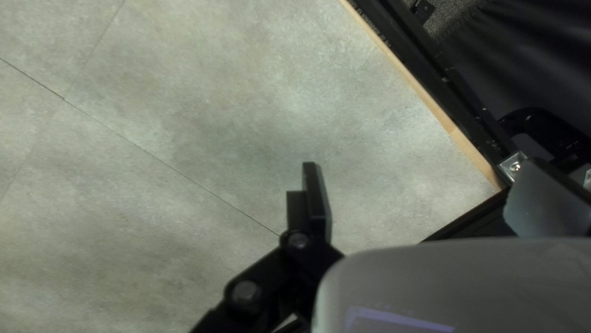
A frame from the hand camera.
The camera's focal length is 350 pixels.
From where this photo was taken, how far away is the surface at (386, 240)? 31.4 centimetres
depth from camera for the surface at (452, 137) 25.5 centimetres
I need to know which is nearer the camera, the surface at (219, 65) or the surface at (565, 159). the surface at (219, 65)
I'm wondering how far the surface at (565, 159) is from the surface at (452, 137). 9.5 centimetres
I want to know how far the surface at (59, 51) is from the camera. 21.2 centimetres
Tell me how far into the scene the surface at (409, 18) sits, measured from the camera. 21.2 centimetres
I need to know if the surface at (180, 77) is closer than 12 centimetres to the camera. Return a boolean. false
